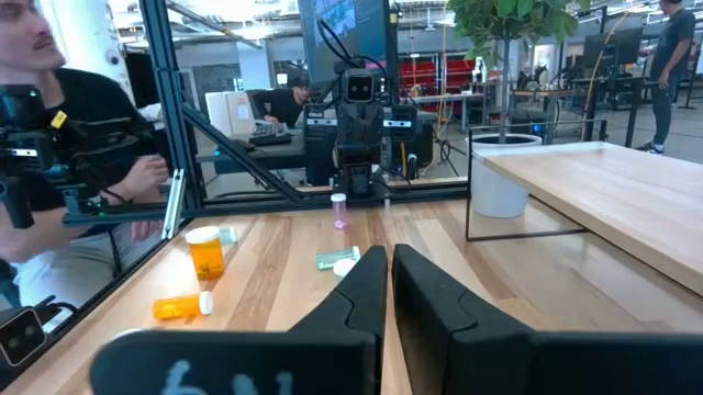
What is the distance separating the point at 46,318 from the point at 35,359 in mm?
46

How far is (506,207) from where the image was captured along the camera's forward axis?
2.124 ft

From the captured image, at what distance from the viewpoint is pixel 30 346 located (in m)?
0.357

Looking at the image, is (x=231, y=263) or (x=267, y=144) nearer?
(x=231, y=263)

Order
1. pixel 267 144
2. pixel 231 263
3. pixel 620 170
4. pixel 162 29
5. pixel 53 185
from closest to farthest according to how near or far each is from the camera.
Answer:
pixel 620 170
pixel 231 263
pixel 162 29
pixel 53 185
pixel 267 144

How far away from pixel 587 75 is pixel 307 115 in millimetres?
4554

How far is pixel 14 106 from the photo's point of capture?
2.014 ft

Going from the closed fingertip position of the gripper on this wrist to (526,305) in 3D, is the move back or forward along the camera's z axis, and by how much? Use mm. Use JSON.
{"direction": "forward", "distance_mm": 299}

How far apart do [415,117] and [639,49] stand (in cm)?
448.9

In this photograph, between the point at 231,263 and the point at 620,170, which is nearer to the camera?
the point at 620,170

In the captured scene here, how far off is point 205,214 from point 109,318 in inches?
13.98

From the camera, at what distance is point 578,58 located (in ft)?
13.291

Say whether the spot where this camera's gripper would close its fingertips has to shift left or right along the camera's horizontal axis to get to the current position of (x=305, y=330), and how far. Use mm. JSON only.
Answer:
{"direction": "left", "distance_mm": 19}

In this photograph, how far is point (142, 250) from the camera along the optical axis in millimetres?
660

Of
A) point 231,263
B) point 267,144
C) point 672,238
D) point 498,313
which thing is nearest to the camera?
point 498,313

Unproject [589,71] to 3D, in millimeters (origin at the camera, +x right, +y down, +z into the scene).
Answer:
(2642, -1449, 3968)

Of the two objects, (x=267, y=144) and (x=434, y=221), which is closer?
(x=434, y=221)

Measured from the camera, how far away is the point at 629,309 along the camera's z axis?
38.8 centimetres

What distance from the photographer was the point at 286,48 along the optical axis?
13.676 feet

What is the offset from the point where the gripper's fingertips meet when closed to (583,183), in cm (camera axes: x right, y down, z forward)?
(21.2, -3.4, 23.5)

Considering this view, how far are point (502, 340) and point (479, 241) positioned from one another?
0.562m

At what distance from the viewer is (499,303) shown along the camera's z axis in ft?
1.364

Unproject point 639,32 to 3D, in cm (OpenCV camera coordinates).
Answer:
(297.2, -175.4, 366.7)

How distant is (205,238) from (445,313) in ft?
1.584

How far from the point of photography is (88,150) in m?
0.765

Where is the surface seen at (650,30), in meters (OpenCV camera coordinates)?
(3.209, -1.847, 3.814)

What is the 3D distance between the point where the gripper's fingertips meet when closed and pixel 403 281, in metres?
0.023
